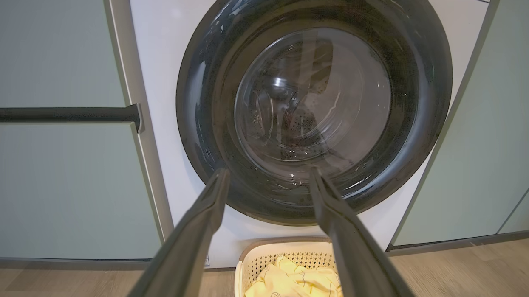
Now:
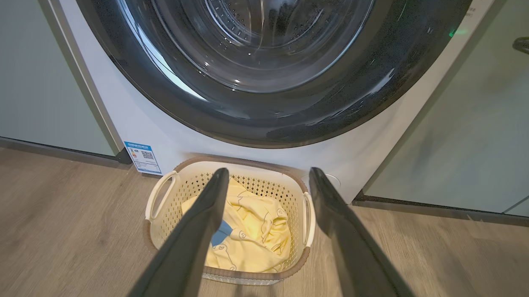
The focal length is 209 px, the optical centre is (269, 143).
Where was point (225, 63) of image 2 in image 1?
[281, 164]
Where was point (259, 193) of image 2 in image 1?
[309, 265]
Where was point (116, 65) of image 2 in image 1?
[204, 180]
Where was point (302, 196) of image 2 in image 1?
hidden
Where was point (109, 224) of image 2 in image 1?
out of view
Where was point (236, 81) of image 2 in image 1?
[291, 176]
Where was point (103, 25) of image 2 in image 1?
[202, 154]
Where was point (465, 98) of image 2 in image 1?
[448, 161]
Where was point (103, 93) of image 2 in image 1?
[174, 202]
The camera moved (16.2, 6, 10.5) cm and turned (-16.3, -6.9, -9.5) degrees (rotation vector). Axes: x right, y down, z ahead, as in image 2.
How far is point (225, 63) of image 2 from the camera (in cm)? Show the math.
In image 1: (281, 164)
Lens distortion: small
Without the rotation = (281, 164) rotated by (16.3, 6.9, 9.5) degrees = (308, 108)
Disparity in x = 308 − 225 = 83 px
Pixels from centre = 308 − 269 = 39 px
Depth = (focal length × move right − pixels from centre × move ahead) ÷ disparity = (209 × 16.2 − 39 × 10.5) ÷ 83 = (3385.8 − 409.5) ÷ 83 = 2976.3 ÷ 83 = 35.9 cm
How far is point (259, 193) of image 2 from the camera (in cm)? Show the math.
In image 1: (309, 265)
Lens distortion: small
Without the rotation = (309, 265) rotated by (16.3, 6.9, 9.5) degrees = (315, 203)
Disparity in x = 315 − 259 = 56 px
Pixels from centre = 315 − 269 = 46 px
Depth = (focal length × move right − pixels from centre × move ahead) ÷ disparity = (209 × 16.2 − 46 × 10.5) ÷ 56 = (3385.8 − 483) ÷ 56 = 2902.8 ÷ 56 = 51.8 cm
